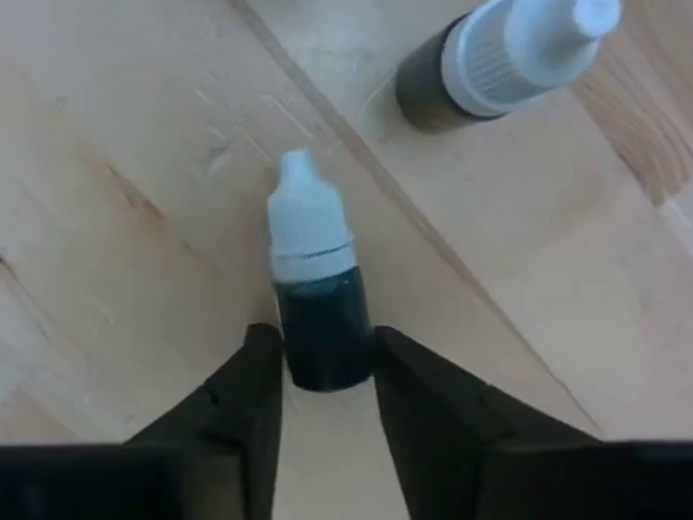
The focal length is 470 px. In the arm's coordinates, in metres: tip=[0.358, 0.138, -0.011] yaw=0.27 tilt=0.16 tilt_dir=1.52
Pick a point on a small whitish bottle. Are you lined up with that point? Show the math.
Small whitish bottle: pixel (312, 253)
Going straight down, the gripper lands at: (328, 342)
Gap right in the image ~ -0.005 m
Gap up in the image ~ 0.023 m
Image right, in the arm's axes = (cos(yaw), sin(yaw)) = (cos(0.27), sin(0.27)) = (0.964, 0.267)
Image up, in the arm's axes = (-sin(yaw), cos(yaw)) = (-0.267, 0.964)
Move = gap right * image right + gap up * image up = -0.005 * (0.964, 0.267) + 0.023 * (-0.267, 0.964) = (-0.011, 0.021) m
New position = tip + move = (0.358, 0.138) + (-0.011, 0.021) = (0.347, 0.159) m
Distance to move = sqrt((-0.011)**2 + 0.021**2) = 0.024 m
Lined up (within 0.02 m)? 0.024 >= 0.02, so no
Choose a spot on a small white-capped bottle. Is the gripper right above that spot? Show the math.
Small white-capped bottle: pixel (517, 49)
Going straight down, the gripper lands at: (328, 342)
Gap right in the image ~ 0.020 m
Gap up in the image ~ 0.056 m
Image right, in the arm's axes = (cos(yaw), sin(yaw)) = (cos(0.27), sin(0.27)) = (0.964, 0.267)
Image up, in the arm's axes = (-sin(yaw), cos(yaw)) = (-0.267, 0.964)
Move = gap right * image right + gap up * image up = 0.020 * (0.964, 0.267) + 0.056 * (-0.267, 0.964) = (0.004, 0.059) m
New position = tip + move = (0.358, 0.138) + (0.004, 0.059) = (0.362, 0.197) m
Distance to move = sqrt(0.004**2 + 0.059**2) = 0.059 m
Lined up (within 0.02 m)? 0.059 >= 0.02, so no
